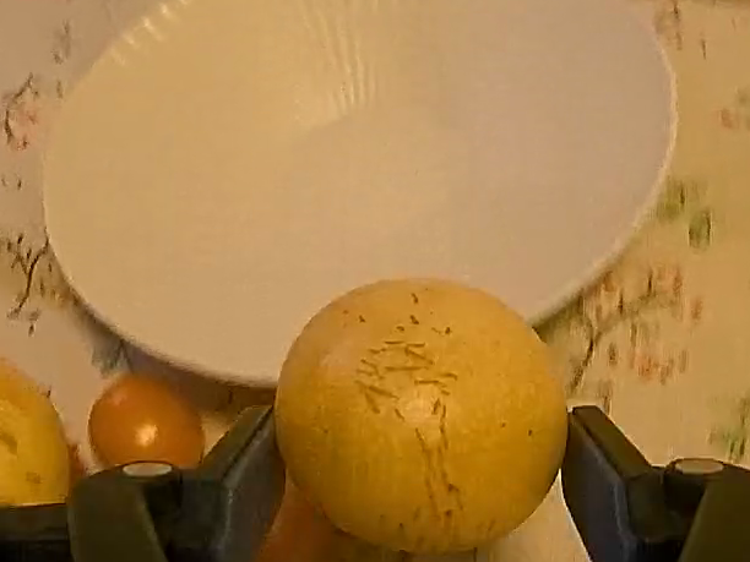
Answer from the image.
Prompt: From the camera's point of view, does the small orange fruit seen at (x=145, y=423) need to move closer or farther to get to the golden round fruit seen at (x=420, y=413)?
Options: closer | farther
Response: closer

Prompt: Pretend the robot grabs the small orange fruit seen at (x=145, y=423) and brings it to the golden round fruit seen at (x=420, y=413). Does the gripper carry it left or right in the frame?
Options: left | right
Response: right

Prompt: Fingers open to 20 millimeters. Is the golden round fruit seen at (x=420, y=413) narrow enough for them?
Options: No | Yes
Response: No

